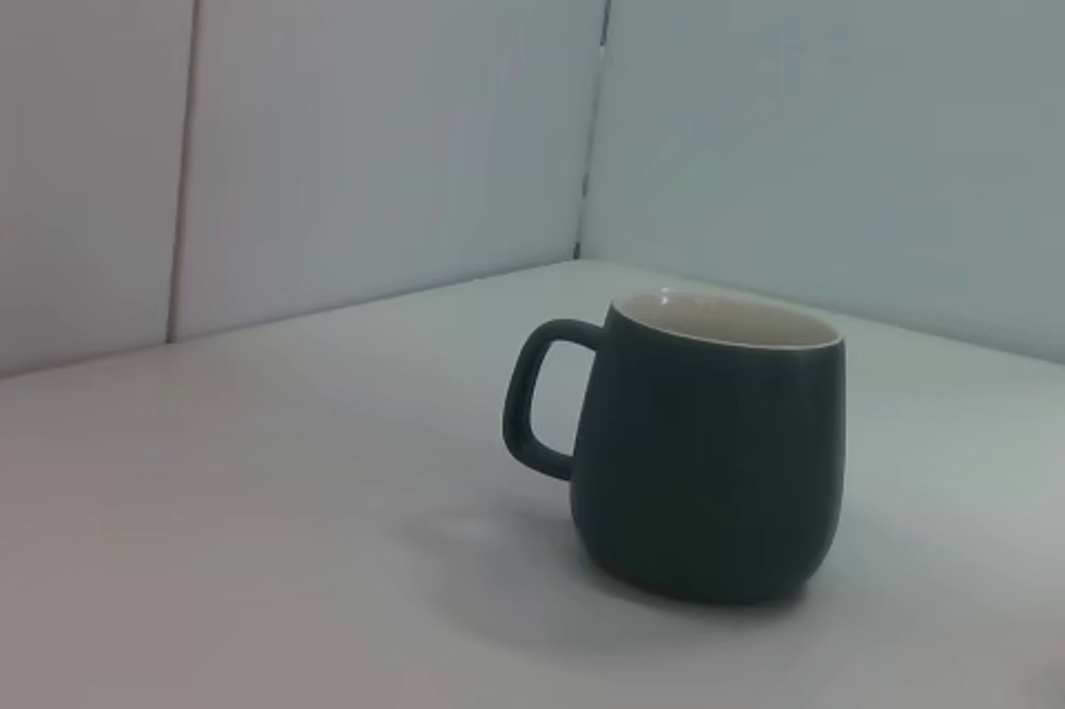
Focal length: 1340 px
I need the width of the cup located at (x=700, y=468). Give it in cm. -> Close to 12.8 cm.
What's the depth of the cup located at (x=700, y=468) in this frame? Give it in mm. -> Around 432 mm.
